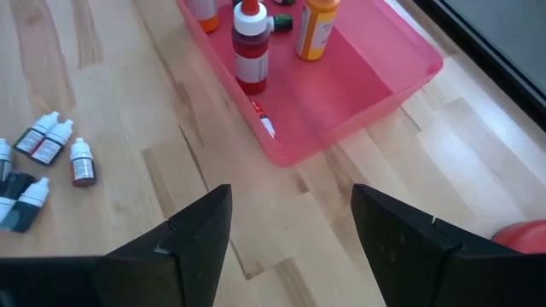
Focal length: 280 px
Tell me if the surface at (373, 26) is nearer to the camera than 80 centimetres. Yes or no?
Yes
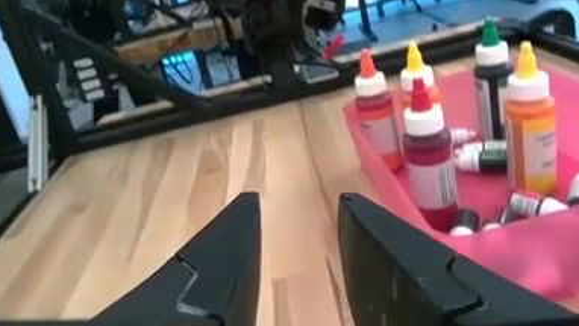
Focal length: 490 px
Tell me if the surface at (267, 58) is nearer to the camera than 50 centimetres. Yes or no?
No
